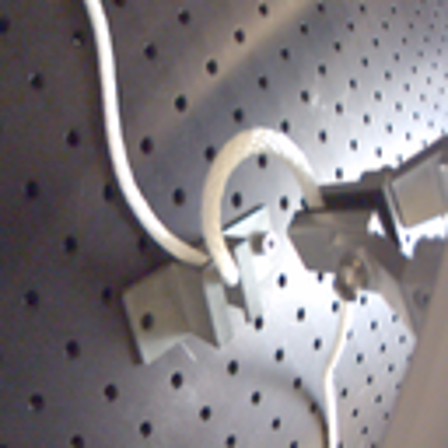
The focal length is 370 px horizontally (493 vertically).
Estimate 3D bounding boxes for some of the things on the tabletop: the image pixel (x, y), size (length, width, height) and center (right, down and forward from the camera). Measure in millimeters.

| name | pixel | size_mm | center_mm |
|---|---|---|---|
| gray metal bracket | [176, 302] | [91, 40, 30] | [0, 27, 180] |

